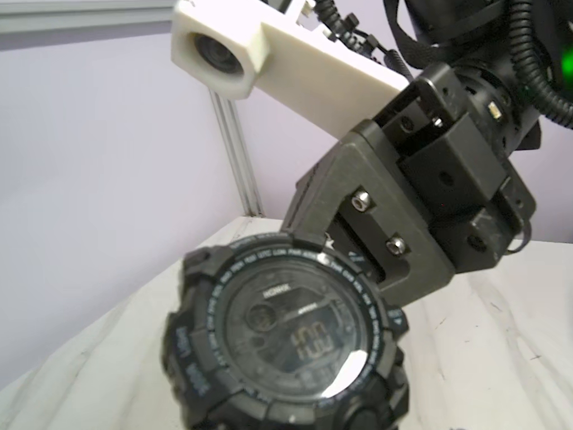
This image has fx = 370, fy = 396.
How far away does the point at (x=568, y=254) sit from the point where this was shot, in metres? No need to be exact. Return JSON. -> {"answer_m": 0.49}
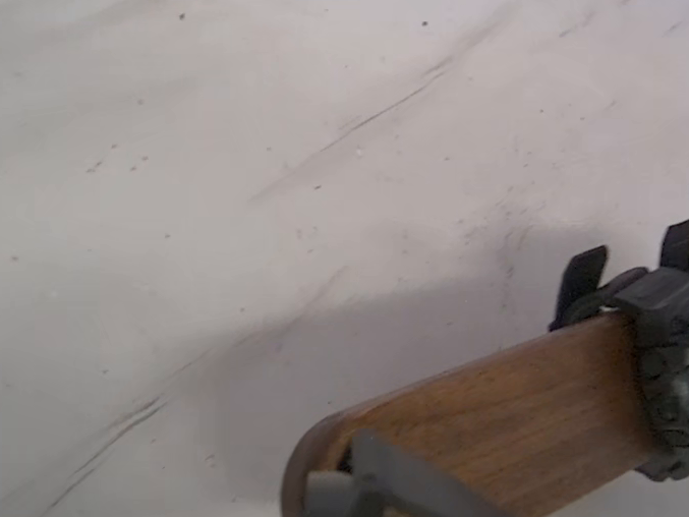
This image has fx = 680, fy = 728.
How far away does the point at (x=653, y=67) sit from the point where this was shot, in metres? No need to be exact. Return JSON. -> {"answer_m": 0.48}
